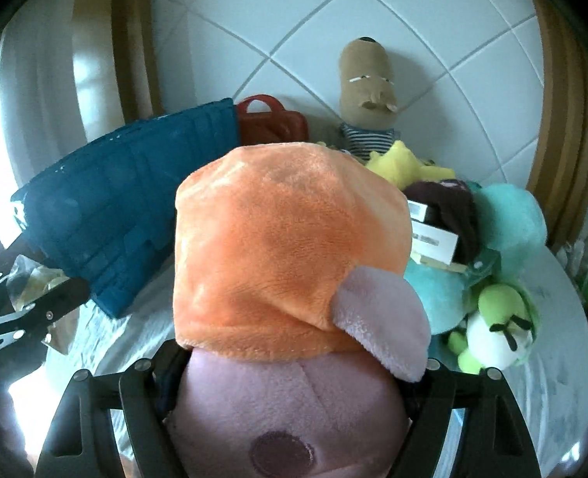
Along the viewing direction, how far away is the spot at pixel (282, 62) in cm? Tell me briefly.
62.3 cm.

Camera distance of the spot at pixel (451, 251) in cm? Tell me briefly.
The depth is 21.8 cm.

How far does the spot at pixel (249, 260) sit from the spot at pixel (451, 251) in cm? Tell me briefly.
The distance is about 23.4 cm.

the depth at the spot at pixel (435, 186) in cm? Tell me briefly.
About 23.5 cm from the camera.

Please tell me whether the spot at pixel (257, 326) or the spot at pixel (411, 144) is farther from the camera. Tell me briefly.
The spot at pixel (411, 144) is further away.

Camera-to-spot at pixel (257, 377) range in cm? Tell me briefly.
6.3 cm from the camera.

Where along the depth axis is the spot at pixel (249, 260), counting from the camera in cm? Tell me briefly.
I'd say 7.4 cm.

